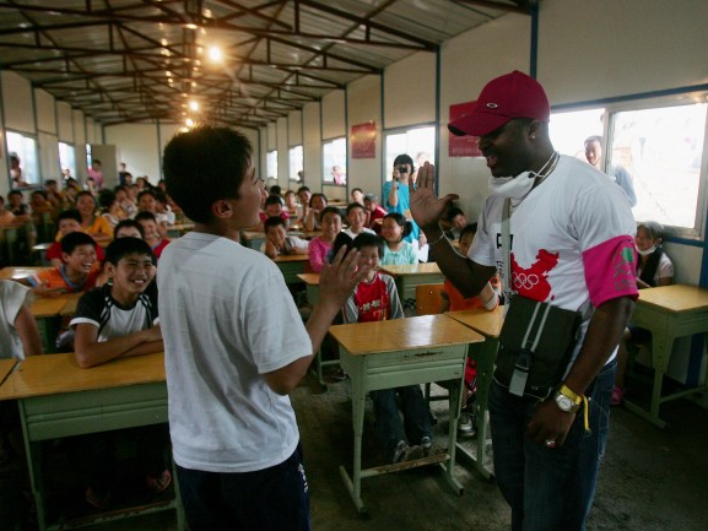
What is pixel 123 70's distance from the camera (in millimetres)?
11236

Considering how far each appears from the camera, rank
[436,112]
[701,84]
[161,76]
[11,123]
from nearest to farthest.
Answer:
1. [701,84]
2. [436,112]
3. [11,123]
4. [161,76]

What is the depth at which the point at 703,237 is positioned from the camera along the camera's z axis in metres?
3.42

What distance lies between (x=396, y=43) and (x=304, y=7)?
4.40 feet

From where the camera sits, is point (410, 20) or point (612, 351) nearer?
point (612, 351)

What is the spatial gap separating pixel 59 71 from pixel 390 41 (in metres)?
5.90

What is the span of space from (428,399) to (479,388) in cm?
54

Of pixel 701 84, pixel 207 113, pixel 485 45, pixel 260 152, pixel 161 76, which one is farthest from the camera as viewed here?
pixel 260 152

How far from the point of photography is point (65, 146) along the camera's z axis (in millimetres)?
13683

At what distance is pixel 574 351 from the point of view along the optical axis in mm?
1167

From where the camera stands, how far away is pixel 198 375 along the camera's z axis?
1008 millimetres

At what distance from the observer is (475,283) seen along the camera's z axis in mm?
1457

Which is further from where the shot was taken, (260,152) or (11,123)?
(260,152)

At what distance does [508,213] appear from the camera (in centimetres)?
129

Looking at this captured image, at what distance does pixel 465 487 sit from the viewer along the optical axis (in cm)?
242

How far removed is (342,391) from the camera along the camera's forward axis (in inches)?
136

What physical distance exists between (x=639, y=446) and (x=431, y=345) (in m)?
1.57

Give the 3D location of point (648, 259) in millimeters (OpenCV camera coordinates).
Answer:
(2158, -45, 3688)

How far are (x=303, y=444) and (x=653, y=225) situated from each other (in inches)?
115

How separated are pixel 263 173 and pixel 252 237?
1601 cm

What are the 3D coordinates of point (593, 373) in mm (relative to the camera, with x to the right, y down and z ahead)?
(516, 233, 1085)

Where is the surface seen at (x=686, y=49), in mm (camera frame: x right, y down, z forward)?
(2288, -1487, 3468)

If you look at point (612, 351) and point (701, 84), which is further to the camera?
point (701, 84)
